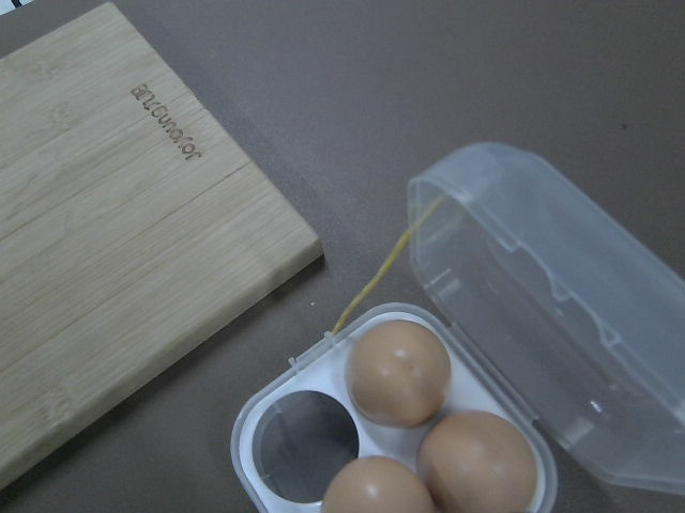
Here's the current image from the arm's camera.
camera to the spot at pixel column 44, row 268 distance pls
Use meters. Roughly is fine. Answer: about 0.25 m
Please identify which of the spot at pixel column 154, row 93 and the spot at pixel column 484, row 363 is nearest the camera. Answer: the spot at pixel column 484, row 363
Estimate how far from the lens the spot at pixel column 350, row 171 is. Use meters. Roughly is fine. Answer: about 0.29 m
